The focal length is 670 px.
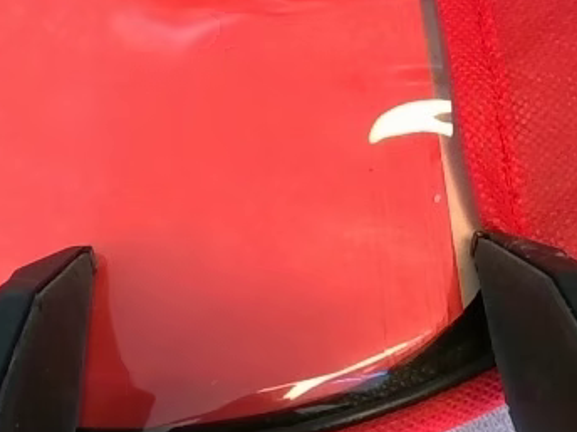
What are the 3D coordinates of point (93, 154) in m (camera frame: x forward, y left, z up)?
(0.142, 0.043, 0.013)

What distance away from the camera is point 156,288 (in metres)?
0.129

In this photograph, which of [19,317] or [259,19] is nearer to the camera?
[19,317]

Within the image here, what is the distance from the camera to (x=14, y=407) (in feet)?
0.268

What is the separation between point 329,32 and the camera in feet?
0.494

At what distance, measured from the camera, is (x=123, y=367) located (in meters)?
0.123

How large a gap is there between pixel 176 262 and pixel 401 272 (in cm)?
4.4

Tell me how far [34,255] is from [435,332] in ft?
0.267

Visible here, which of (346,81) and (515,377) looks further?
(346,81)

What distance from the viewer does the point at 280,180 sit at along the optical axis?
0.137m

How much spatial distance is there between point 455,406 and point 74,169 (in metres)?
0.090

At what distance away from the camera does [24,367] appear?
3.44 inches

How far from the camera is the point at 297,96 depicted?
14.5 centimetres

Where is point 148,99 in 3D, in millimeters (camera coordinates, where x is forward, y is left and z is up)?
(147, 31, 26)

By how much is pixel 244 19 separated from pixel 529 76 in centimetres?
6.3

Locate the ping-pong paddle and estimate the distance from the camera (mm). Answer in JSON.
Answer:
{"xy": [119, 123], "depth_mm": 145}

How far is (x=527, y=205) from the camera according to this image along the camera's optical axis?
130 millimetres
